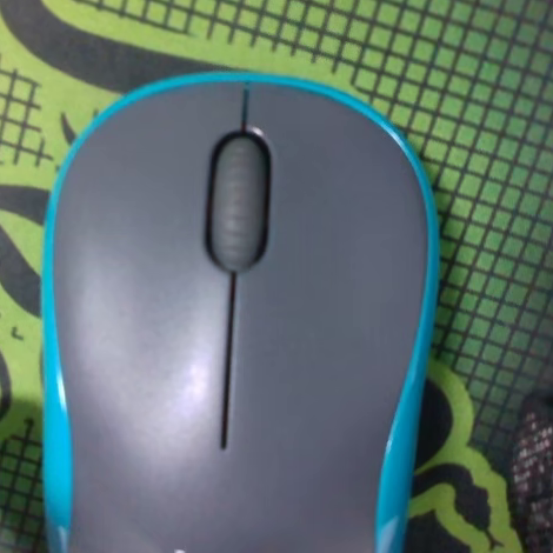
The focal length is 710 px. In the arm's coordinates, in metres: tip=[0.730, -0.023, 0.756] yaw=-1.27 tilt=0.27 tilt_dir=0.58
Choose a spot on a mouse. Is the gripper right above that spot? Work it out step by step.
Mouse: pixel (235, 328)
Where the gripper would land: (236, 457)
Offset right in the picture: about 0.001 m
Offset up in the picture: about 0.026 m
Picture right, in the arm's axes = (cos(yaw), sin(yaw)) = (cos(-1.27), sin(-1.27)) = (0.296, -0.955)
Picture up, in the arm's axes = (-sin(yaw), cos(yaw)) = (0.955, 0.296)
Move = offset right * picture right + offset up * picture up = 0.001 * (0.296, -0.955) + 0.026 * (0.955, 0.296) = (0.025, 0.007) m
Goal = tip + move = (0.730, -0.023) + (0.025, 0.007) = (0.755, -0.016) m
Distance to move = sqrt(0.025^2 + 0.007^2) = 0.026 m
Lined up (within 0.02 m)? 0.026 >= 0.02, so no
